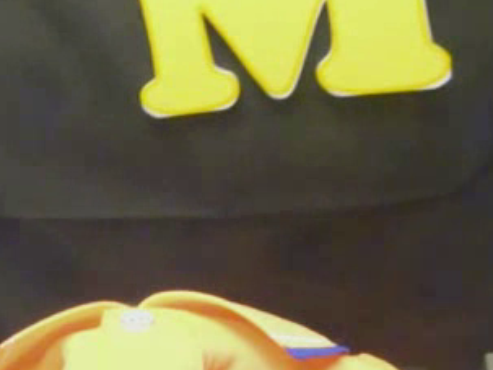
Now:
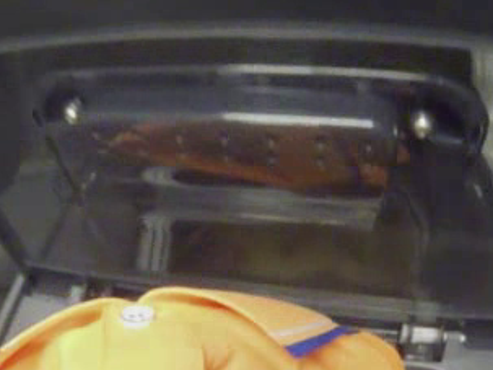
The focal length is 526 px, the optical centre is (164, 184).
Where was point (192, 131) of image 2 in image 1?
out of view
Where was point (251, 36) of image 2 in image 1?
hidden
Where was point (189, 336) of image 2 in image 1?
moved
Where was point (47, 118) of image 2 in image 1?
out of view
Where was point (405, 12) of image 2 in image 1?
[351, 280]
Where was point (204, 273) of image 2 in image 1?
out of view
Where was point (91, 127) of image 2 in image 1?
out of view
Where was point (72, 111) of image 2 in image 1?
out of view
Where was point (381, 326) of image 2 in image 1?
out of view
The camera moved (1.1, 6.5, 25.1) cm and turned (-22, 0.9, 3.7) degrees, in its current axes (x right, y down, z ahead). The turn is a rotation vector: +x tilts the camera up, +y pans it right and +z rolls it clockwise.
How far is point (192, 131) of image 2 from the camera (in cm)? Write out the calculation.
Match in image 1: out of view, so can't triangulate
Estimated depth ≈ 21.6 cm
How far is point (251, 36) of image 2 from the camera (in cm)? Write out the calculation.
Match in image 1: hidden, so can't triangulate
Estimated depth ≈ 18.9 cm
